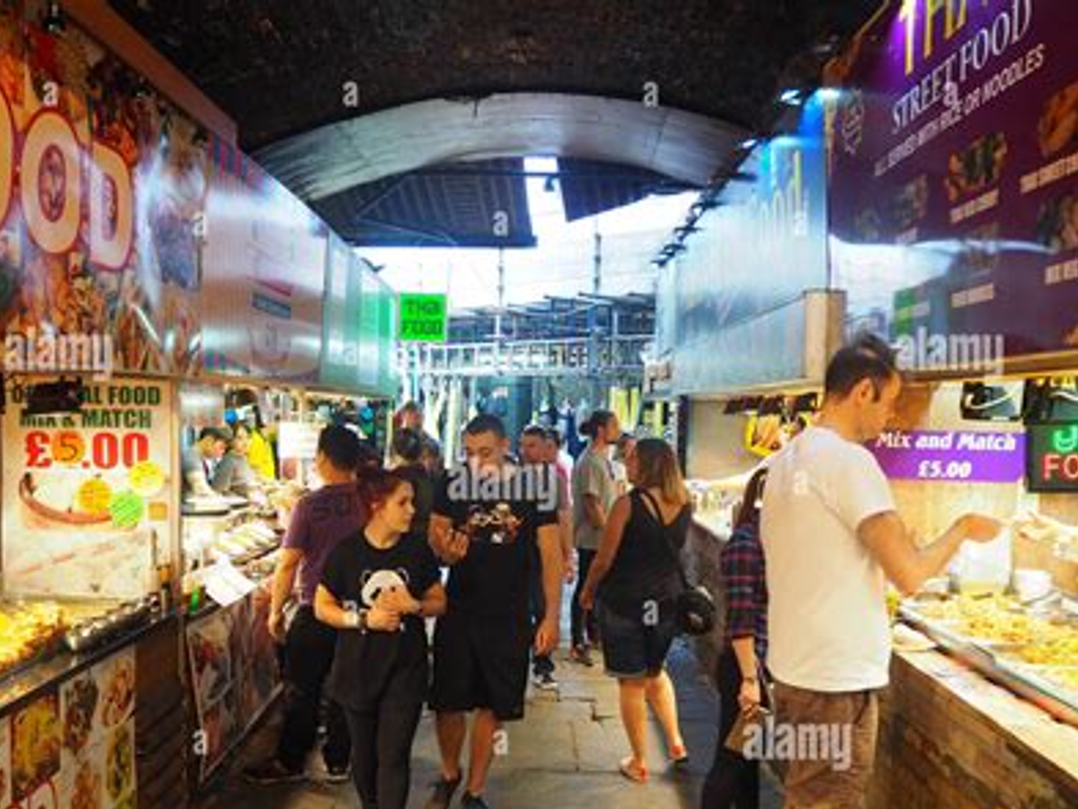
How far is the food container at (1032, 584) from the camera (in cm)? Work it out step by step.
Edge pixels: (1011, 586), (1053, 586)
Physical size ≈ 20.6 cm
Size in pixels = 1053 - 1011 = 42 px
Focal length ≈ 1080 px
Distance = focal length · physical size / size in pixels = 1080 · 20.6 / 42 = 529.7 cm
